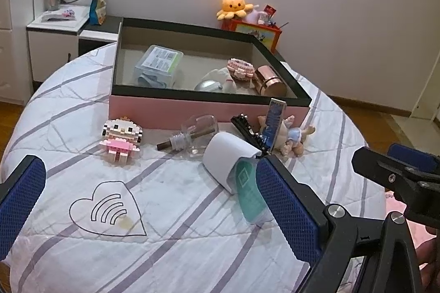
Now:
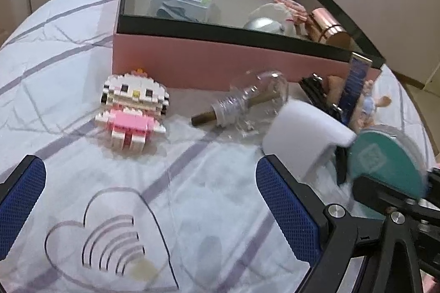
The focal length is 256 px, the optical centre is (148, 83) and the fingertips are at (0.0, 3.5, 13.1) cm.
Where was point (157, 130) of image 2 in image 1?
[135, 150]
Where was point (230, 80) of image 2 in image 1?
[181, 123]
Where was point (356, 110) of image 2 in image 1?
[279, 138]
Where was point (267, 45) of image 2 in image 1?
[205, 99]
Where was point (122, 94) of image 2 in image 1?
[114, 130]
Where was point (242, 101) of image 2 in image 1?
[187, 135]
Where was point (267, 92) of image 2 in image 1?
[204, 129]
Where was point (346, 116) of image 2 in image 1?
[268, 142]
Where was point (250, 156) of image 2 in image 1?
[194, 167]
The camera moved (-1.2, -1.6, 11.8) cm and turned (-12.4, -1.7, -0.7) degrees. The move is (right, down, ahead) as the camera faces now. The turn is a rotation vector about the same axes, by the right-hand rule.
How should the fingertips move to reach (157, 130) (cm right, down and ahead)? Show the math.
Same point in image 1: (135, 150)
Lens distortion: small
Corrected for the turn = (135, 150) rotated by (12.4, 1.7, 0.7) degrees = (142, 93)
Parallax in y = 93 - 130 = -37 px
Pixels from centre = 93 - 83 = 10 px
Depth = (focal length * move down - pixels from centre * move ahead) / parallax = (256 * (-1.6) - 10 * 11.8) / (-37) = (-409.6 - 118) / (-37) = -527.6 / (-37) = 14.3 cm
Right of the camera = (x - centre x) * depth / focal length = (157 - 148) * 14.3 / 256 = 0.5 cm
Down from the camera = (y - centre y) * depth / focal length = (130 - 83) * 14.3 / 256 = 2.6 cm
From the fingertips = (right, down, depth) - fingertips = (0.5, 2.6, 14.3) - (0.0, 3.5, 13.1) = (0.5, -0.9, 1.2) cm
If I closed now, would that point be between the fingertips? maybe
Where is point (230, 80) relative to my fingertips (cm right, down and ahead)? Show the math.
Same point in image 1: (181, 123)
Lens distortion: small
Corrected for the turn = (181, 123) rotated by (12.4, 1.7, 0.7) degrees = (188, 68)
Parallax in x = 188 - 230 = -42 px
Pixels from centre = 188 - 148 = 40 px
Depth = (focal length * move right - pixels from centre * move ahead) / parallax = (256 * (-1.2) - 40 * 11.8) / (-42) = (-307.2 - 472) / (-42) = -779.2 / (-42) = 18.6 cm
Right of the camera: about 6.2 cm
Down from the camera: about -0.2 cm
From the fingertips = (right, down, depth) - fingertips = (6.2, -0.2, 18.6) - (0.0, 3.5, 13.1) = (6.2, -3.7, 5.5) cm
If I closed now, would that point be between the fingertips? no
